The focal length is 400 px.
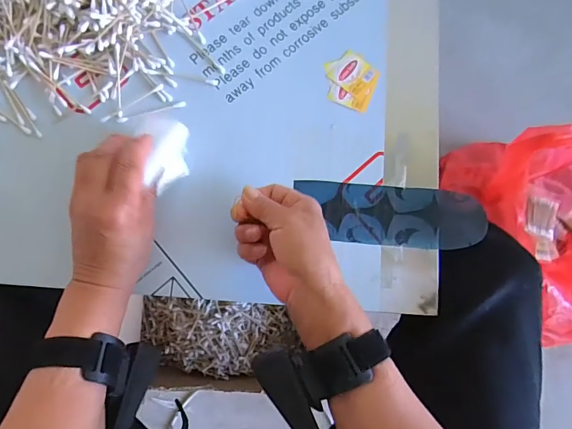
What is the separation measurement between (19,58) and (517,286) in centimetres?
53.1

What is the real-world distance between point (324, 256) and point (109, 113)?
261mm

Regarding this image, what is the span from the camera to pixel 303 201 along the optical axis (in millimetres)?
354

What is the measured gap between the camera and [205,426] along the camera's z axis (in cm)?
78.4

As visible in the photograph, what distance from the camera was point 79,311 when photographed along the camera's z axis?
0.994 ft

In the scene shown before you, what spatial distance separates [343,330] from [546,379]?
0.876m

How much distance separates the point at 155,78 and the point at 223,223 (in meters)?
0.167

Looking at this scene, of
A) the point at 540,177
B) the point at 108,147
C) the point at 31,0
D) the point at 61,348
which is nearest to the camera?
the point at 61,348

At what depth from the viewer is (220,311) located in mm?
725

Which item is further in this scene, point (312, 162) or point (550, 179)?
point (550, 179)

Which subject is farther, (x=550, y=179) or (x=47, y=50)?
(x=550, y=179)

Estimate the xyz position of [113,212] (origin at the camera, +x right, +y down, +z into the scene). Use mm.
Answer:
(-133, -2, 301)

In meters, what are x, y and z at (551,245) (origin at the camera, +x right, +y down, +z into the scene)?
(0.465, 0.055, 0.749)

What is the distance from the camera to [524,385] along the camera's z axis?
368mm

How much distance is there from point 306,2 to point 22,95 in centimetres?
31.4

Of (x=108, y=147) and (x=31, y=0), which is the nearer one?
(x=108, y=147)

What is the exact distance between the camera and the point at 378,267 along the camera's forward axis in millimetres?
405

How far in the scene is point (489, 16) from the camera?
3.338 ft

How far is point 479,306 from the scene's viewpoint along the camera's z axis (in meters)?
0.389

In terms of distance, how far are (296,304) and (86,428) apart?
17.1 cm

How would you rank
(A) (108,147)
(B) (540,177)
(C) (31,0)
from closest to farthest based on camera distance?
(A) (108,147) → (C) (31,0) → (B) (540,177)

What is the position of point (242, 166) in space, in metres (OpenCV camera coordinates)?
(-0.045, -0.049, 0.402)

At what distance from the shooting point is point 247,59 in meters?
0.426
